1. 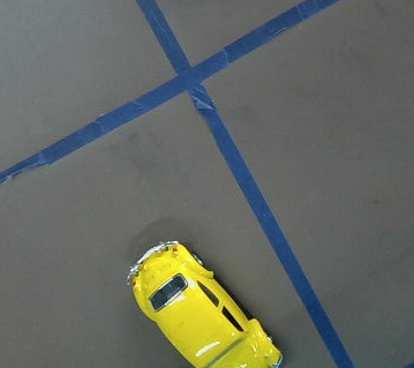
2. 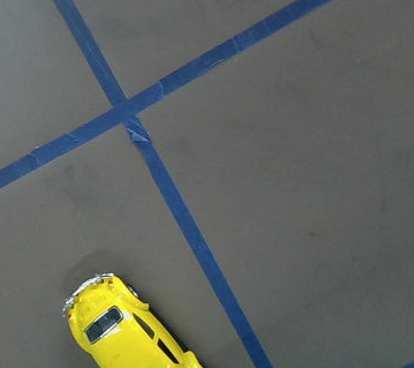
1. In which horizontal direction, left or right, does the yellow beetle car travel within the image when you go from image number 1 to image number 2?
Left.
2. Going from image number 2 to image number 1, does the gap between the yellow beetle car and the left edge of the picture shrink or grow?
Grow.
